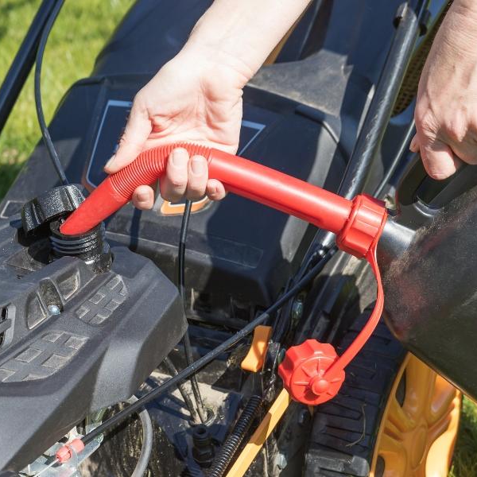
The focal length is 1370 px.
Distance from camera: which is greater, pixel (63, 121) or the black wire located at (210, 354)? pixel (63, 121)
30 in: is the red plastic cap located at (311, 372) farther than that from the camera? Yes
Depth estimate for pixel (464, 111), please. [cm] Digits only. 96.2
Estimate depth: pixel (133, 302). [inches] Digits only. 40.6
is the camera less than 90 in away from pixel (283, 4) Yes
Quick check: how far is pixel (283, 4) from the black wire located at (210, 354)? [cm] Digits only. 28.4
